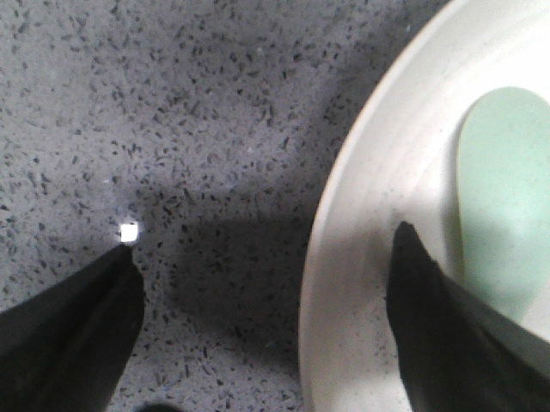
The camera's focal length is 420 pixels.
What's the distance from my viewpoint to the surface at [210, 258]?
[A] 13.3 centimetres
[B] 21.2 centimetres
A
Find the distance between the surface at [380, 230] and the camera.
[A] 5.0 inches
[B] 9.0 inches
A
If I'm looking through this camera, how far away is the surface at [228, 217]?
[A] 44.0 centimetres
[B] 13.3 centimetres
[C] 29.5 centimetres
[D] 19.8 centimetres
B
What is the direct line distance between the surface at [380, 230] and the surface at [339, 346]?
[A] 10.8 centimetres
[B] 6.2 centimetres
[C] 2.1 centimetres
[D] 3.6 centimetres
D
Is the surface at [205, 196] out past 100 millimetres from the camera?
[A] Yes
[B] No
A
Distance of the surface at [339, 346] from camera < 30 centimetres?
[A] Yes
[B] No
A
